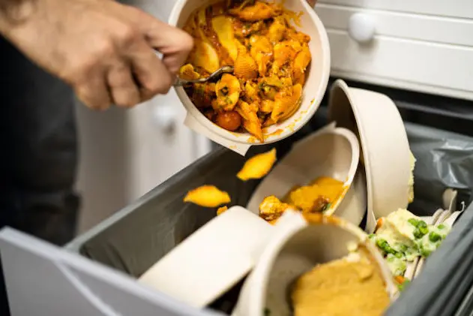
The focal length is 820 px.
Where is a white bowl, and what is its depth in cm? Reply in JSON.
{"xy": [376, 144], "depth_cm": 86.3}
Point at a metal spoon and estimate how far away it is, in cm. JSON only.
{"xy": [205, 79], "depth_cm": 81.8}
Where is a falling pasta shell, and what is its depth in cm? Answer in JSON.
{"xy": [208, 197], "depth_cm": 85.8}
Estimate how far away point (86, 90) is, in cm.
66.5
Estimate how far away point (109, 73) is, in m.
0.671
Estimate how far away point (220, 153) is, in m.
0.891
